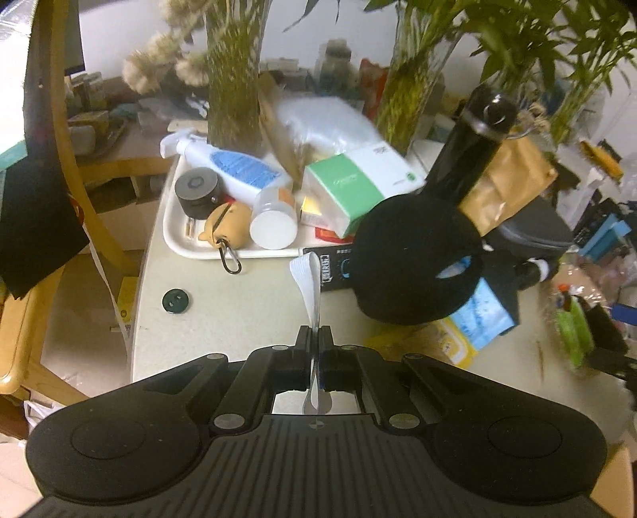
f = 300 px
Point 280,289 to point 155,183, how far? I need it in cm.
52.7 cm

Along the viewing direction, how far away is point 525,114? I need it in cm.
30.1 cm

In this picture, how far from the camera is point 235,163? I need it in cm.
37.8 cm

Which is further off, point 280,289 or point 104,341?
point 104,341

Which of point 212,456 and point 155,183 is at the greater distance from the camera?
point 155,183

